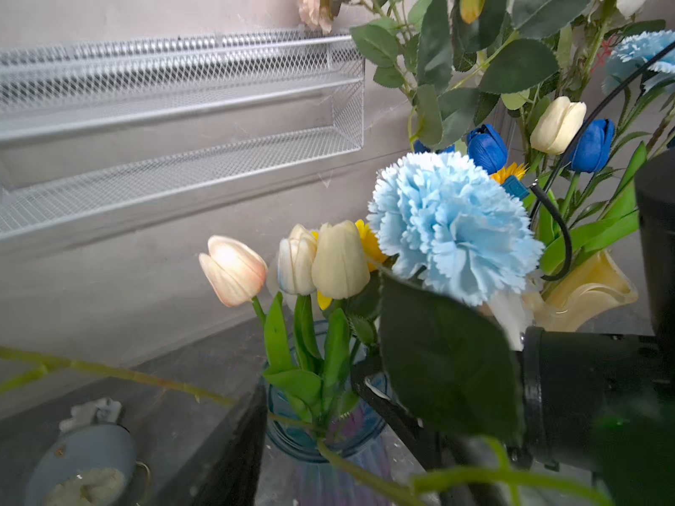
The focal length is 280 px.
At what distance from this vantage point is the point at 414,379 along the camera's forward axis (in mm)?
89

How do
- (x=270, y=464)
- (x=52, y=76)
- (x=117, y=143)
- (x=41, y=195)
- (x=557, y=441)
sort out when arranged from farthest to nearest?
1. (x=117, y=143)
2. (x=41, y=195)
3. (x=52, y=76)
4. (x=557, y=441)
5. (x=270, y=464)

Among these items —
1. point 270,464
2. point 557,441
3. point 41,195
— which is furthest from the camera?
point 41,195

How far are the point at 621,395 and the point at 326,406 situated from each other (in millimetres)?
166

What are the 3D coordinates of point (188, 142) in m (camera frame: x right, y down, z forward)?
(-0.217, -0.152, 0.415)

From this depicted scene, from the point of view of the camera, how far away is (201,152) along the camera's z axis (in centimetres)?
42.0

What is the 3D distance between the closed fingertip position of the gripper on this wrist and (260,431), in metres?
0.032

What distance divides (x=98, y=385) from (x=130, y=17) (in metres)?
0.505

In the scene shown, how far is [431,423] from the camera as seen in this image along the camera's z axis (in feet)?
0.245

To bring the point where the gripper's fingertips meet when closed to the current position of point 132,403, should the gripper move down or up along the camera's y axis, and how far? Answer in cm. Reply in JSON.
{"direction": "down", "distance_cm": 16.7}

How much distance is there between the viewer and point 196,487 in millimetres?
57

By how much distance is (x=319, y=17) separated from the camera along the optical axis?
12.76 inches

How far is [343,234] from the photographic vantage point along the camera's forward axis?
0.549 feet

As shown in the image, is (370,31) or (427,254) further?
(370,31)

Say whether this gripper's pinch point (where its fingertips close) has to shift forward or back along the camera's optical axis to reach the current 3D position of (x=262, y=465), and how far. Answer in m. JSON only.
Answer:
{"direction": "back", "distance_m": 0.024}

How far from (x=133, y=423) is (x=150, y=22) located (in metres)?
0.500

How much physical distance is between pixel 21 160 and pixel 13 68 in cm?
10.5

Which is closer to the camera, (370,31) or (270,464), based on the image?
(270,464)

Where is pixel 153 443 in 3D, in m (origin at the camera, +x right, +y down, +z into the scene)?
(-0.250, 0.242, 0.402)

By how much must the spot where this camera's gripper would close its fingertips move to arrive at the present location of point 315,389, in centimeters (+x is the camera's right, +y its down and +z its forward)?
(-1.9, 4.5, 11.2)

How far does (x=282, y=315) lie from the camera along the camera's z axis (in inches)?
7.79

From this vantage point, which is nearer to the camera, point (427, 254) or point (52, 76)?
point (427, 254)

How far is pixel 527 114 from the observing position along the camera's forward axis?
302 mm

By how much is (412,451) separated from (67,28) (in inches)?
19.46

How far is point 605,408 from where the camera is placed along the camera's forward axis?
0.354 ft

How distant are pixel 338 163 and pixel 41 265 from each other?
0.470 m

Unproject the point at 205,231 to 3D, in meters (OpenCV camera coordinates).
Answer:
(-0.223, -0.036, 0.487)
